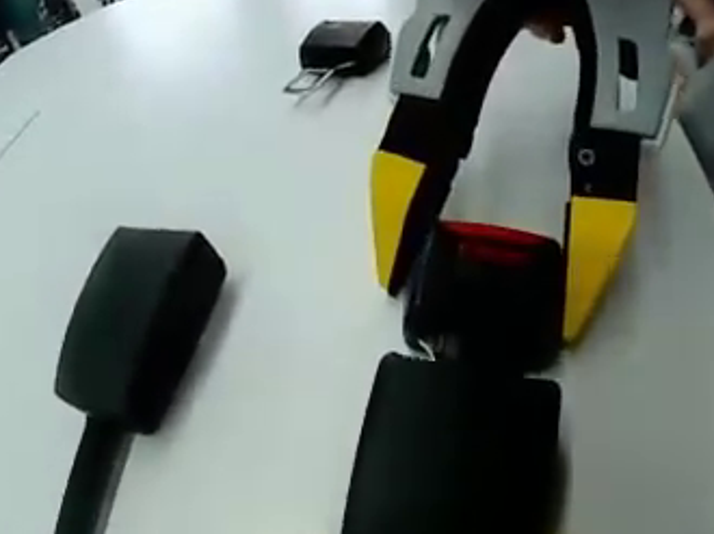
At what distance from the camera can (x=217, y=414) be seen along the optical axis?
0.485 ft

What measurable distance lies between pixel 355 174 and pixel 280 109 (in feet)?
0.278

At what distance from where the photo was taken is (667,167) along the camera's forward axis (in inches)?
7.71

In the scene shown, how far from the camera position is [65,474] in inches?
5.49

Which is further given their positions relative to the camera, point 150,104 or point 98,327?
point 150,104

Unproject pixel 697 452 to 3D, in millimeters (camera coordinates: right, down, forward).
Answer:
(112, 59, 112)

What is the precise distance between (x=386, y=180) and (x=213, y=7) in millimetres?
446

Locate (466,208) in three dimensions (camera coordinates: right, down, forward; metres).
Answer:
(0.046, -0.025, 0.190)

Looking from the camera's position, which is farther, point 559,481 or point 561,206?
point 561,206

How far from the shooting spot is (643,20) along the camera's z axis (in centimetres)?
11.1

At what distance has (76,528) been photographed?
0.395 feet

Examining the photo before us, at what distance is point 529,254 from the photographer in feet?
0.446

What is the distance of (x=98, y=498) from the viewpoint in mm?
130

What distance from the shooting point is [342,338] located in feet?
0.523

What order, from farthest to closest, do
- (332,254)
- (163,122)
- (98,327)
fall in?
1. (163,122)
2. (332,254)
3. (98,327)

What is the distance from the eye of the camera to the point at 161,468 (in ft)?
0.452

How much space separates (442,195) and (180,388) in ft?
0.390

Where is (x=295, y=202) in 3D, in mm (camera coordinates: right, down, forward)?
(-28, -30, 206)

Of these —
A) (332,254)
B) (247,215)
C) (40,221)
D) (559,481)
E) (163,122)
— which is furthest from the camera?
(163,122)

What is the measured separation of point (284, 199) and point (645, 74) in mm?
156

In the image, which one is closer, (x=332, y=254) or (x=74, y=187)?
(x=332, y=254)

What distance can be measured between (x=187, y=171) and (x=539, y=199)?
0.593 feet

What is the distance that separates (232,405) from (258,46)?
0.294 meters
